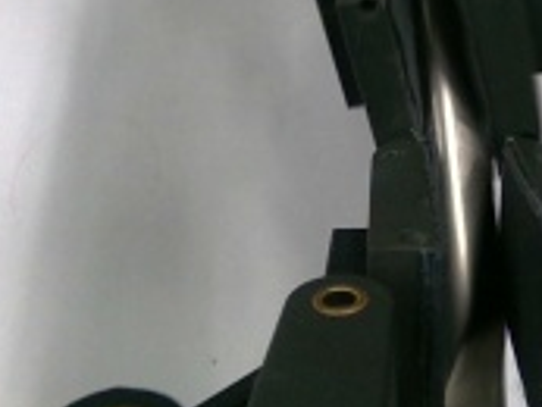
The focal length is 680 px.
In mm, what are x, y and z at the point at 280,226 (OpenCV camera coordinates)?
(3, 6, 173)

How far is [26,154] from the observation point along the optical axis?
0.652 ft

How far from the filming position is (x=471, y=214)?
91mm

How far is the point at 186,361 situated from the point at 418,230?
0.104 m

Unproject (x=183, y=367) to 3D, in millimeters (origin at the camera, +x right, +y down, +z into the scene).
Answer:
(-19, 38, 168)

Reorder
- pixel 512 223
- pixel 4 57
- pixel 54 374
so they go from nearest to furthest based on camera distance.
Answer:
pixel 512 223
pixel 54 374
pixel 4 57

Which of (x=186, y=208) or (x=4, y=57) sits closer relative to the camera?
(x=186, y=208)

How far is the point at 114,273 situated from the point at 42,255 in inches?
0.80

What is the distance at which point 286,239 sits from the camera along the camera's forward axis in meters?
0.172

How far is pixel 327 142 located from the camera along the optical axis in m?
0.178

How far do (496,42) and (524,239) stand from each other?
1.04 inches

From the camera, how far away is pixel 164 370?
6.63 inches

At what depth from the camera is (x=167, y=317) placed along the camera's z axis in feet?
0.566

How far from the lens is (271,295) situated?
0.168m

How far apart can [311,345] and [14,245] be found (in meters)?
0.143

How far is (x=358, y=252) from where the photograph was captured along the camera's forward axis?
85 mm

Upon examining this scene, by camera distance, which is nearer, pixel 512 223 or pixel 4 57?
pixel 512 223

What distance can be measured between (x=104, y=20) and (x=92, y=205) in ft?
0.190

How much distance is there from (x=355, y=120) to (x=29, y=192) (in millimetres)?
88

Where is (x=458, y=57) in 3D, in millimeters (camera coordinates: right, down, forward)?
(28, -21, 96)

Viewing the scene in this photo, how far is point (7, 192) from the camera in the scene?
0.196 metres

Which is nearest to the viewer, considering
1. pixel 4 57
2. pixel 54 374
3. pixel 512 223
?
pixel 512 223
